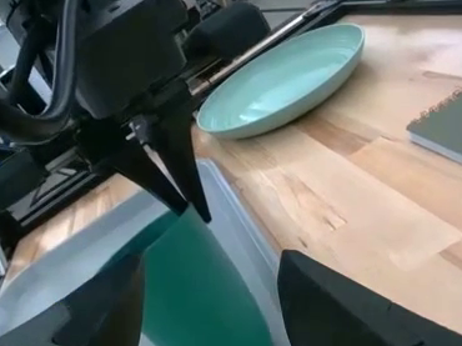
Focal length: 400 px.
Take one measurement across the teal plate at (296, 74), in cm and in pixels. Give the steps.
True size ~ 24.5 cm
Edges: (203, 129), (364, 37)
Apparent size = sqrt((364 - 203)**2 + (129 - 37)**2) = 185 px
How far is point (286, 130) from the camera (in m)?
0.505
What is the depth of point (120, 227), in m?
0.572
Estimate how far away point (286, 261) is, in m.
0.099
